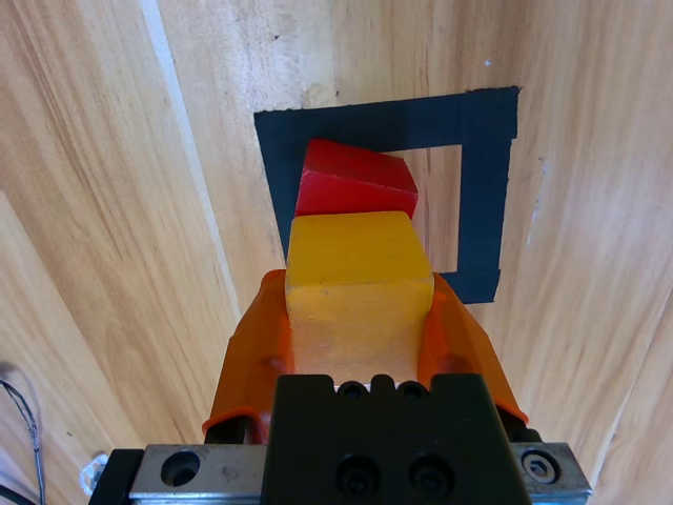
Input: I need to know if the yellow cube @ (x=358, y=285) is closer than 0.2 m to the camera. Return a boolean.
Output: true
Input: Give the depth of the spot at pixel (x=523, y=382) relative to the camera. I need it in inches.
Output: 9 in
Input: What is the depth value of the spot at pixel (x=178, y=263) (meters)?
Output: 0.20 m
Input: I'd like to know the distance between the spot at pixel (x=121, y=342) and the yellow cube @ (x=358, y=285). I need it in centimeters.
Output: 17 cm
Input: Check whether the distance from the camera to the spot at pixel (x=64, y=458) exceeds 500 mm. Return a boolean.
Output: false
